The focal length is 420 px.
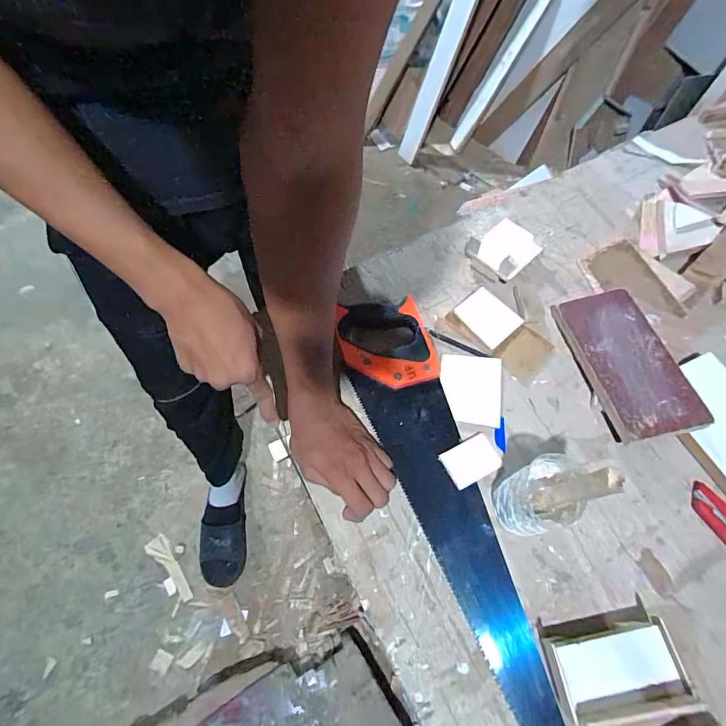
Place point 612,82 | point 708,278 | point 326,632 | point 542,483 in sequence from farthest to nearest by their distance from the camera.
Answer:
point 612,82
point 326,632
point 708,278
point 542,483

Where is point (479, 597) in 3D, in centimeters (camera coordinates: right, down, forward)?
(11.8, 23.9, 42.2)

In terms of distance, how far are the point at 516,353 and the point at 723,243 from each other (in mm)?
322

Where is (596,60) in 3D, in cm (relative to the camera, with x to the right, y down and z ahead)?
(74.8, -97.0, 139.2)

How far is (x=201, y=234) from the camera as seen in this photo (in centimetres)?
52.0

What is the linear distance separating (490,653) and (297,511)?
783mm

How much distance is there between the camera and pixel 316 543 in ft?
3.513

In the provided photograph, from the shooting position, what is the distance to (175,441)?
1.196m

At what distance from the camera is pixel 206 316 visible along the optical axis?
37.3cm

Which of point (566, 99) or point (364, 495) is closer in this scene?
point (364, 495)

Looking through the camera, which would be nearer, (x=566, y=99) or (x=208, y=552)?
(x=208, y=552)

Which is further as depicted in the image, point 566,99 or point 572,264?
point 566,99

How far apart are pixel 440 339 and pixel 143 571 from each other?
98.3 cm

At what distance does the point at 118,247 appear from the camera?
341 mm

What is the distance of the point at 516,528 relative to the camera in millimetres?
410

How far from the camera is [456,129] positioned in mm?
1725

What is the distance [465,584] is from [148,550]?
947 mm

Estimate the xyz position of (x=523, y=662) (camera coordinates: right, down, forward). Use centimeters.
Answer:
(15.3, 28.6, 39.5)

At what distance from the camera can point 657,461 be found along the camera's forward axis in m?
0.483

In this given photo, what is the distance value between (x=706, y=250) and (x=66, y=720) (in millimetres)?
1488

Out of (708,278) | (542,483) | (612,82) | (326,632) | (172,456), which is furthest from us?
(612,82)

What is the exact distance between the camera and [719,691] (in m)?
0.384

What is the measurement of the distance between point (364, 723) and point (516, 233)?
0.957m
